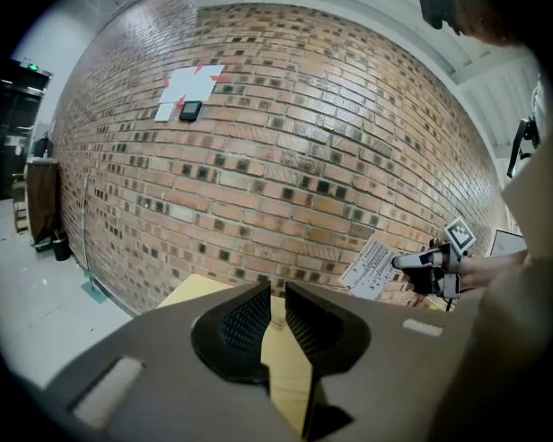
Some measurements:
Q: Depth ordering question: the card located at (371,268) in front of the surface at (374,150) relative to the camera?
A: yes
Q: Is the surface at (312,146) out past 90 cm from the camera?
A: no
